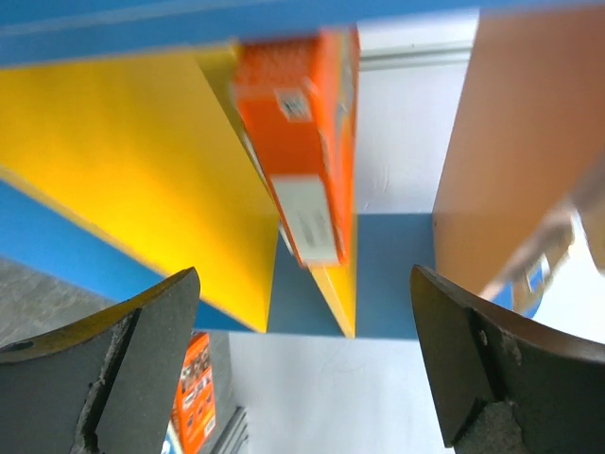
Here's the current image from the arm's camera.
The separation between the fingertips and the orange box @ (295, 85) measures 3 inches.
